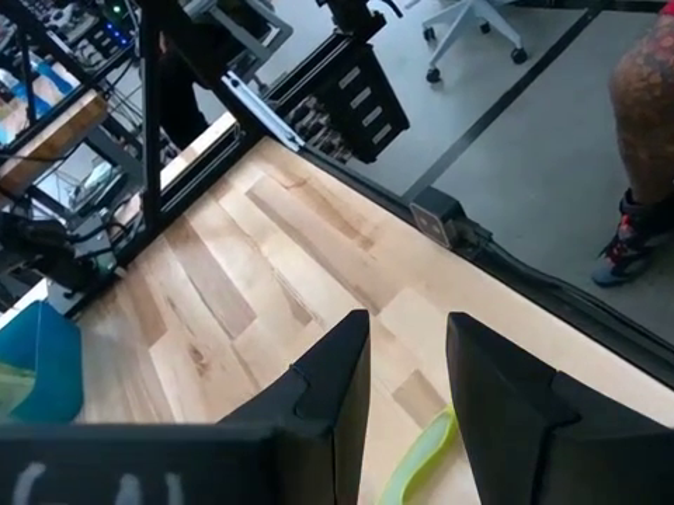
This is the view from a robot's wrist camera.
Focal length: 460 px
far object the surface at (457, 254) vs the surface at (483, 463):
surface at (457, 254)
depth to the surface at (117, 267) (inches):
29
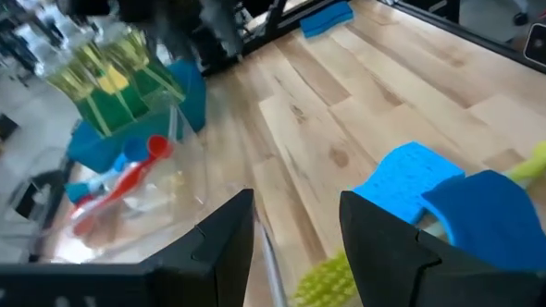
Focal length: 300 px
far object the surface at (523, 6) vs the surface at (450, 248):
surface at (523, 6)
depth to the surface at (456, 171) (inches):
11
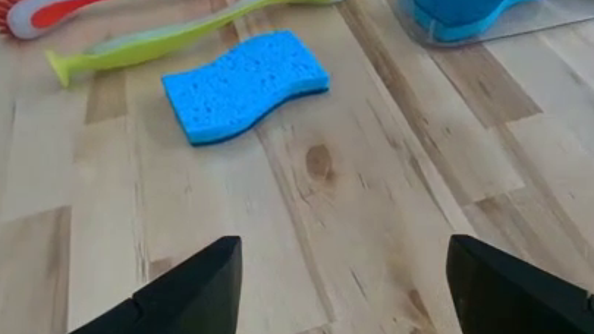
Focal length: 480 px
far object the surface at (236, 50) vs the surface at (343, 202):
surface at (236, 50)
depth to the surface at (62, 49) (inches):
16
